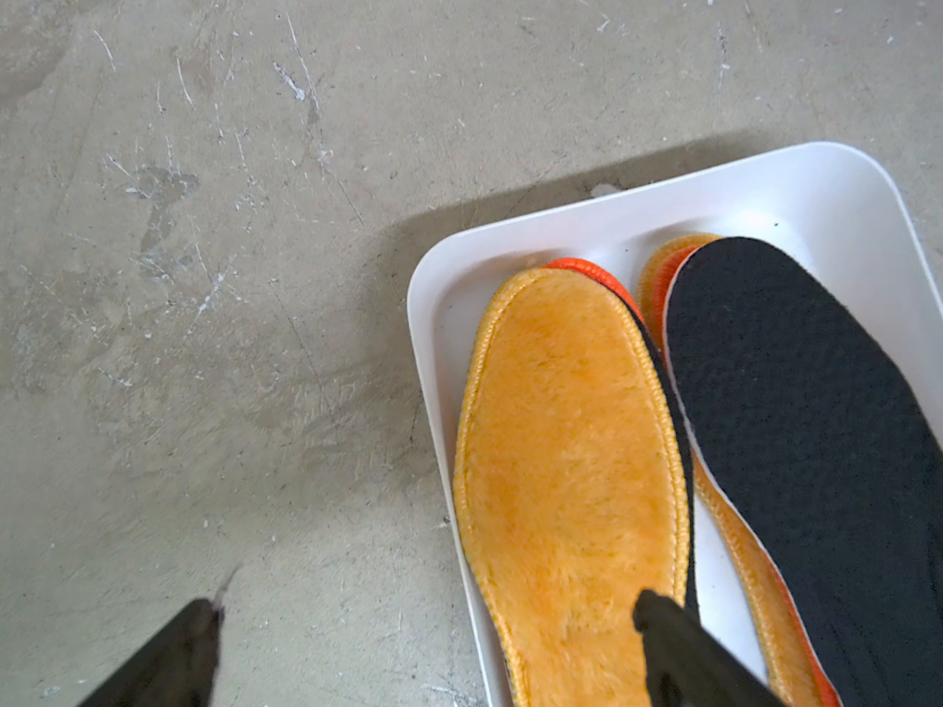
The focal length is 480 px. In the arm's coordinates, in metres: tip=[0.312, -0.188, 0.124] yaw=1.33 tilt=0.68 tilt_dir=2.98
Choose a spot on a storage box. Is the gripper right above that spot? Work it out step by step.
Storage box: pixel (808, 196)
Where the gripper would land: (451, 552)
Offset right in the picture ≈ 0.152 m
Offset up in the picture ≈ 0.133 m
Picture right, in the arm's axes = (cos(yaw), sin(yaw)) = (cos(1.33), sin(1.33)) = (0.238, 0.971)
Picture up, in the arm's axes = (-sin(yaw), cos(yaw)) = (-0.971, 0.238)
Move = offset right × picture right + offset up × picture up = 0.152 × (0.238, 0.971) + 0.133 × (-0.971, 0.238) = (-0.093, 0.179) m
Target = tip + move = (0.312, -0.188) + (-0.093, 0.179) = (0.219, -0.009) m
Length of the move = √((-0.093)² + 0.179²) = 0.202 m
Lined up (within 0.02 m)? 0.202 ≥ 0.02, so no
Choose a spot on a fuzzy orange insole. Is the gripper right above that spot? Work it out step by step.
Fuzzy orange insole: pixel (573, 520)
Where the gripper would land: (451, 552)
Offset right in the picture ≈ 0.043 m
Offset up in the picture ≈ 0.012 m
Picture right, in the arm's axes = (cos(yaw), sin(yaw)) = (cos(1.33), sin(1.33)) = (0.238, 0.971)
Picture up, in the arm's axes = (-sin(yaw), cos(yaw)) = (-0.971, 0.238)
Move = offset right × picture right + offset up × picture up = 0.043 × (0.238, 0.971) + 0.012 × (-0.971, 0.238) = (-0.001, 0.045) m
Target = tip + move = (0.312, -0.188) + (-0.001, 0.045) = (0.311, -0.143) m
Length of the move = √((-0.001)² + 0.045²) = 0.045 m
Lined up (within 0.02 m)? 0.045 ≥ 0.02, so no
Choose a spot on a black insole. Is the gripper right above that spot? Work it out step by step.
Black insole: pixel (823, 454)
Where the gripper would land: (451, 552)
Offset right in the picture ≈ 0.136 m
Offset up in the picture ≈ 0.032 m
Picture right, in the arm's axes = (cos(yaw), sin(yaw)) = (cos(1.33), sin(1.33)) = (0.238, 0.971)
Picture up, in the arm's axes = (-sin(yaw), cos(yaw)) = (-0.971, 0.238)
Move = offset right × picture right + offset up × picture up = 0.136 × (0.238, 0.971) + 0.032 × (-0.971, 0.238) = (0.001, 0.140) m
Target = tip + move = (0.312, -0.188) + (0.001, 0.140) = (0.313, -0.048) m
Length of the move = √(0.001² + 0.140²) = 0.140 m
Lined up (within 0.02 m)? 0.140 ≥ 0.02, so no
